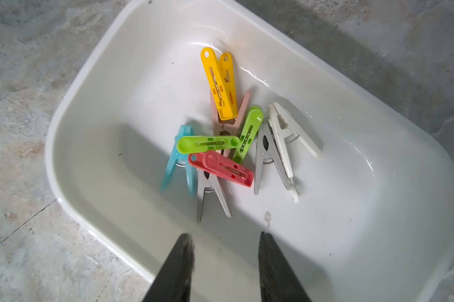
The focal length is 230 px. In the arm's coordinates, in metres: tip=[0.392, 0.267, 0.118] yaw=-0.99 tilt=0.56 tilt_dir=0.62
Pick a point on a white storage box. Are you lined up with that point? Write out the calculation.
White storage box: at (108, 85)
Where the gripper would land: (224, 192)
Offset right in the picture ≈ -0.087 m
Offset up in the picture ≈ 0.080 m
Picture right, in the arm's axes = (cos(yaw), sin(yaw)) = (cos(-0.99), sin(-0.99)) = (0.549, -0.836)
Picture up, in the arm's axes = (-sin(yaw), cos(yaw)) = (0.836, 0.549)
Move = offset right × picture right + offset up × picture up = -0.087 × (0.549, -0.836) + 0.080 × (0.836, 0.549) = (0.019, 0.117) m
New position = tip + move = (0.392, 0.267) + (0.019, 0.117) = (0.411, 0.384) m
Distance to move = √(0.019² + 0.117²) = 0.119 m
Lined up (within 0.02 m)? 0.119 ≥ 0.02, so no
